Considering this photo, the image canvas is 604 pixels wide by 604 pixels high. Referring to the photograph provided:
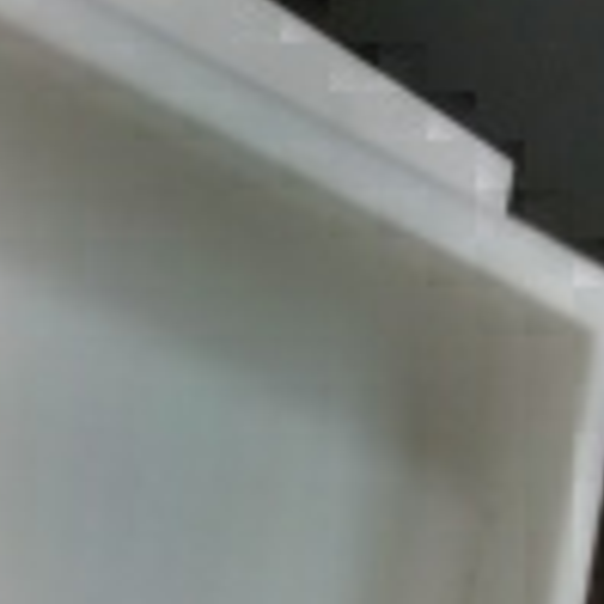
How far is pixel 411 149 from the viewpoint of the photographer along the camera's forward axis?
20.9 cm

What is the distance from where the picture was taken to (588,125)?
254 mm

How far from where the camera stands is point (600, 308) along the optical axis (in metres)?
0.126

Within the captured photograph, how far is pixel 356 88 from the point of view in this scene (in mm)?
206

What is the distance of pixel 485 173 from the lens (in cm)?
21.5

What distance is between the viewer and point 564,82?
0.827ft
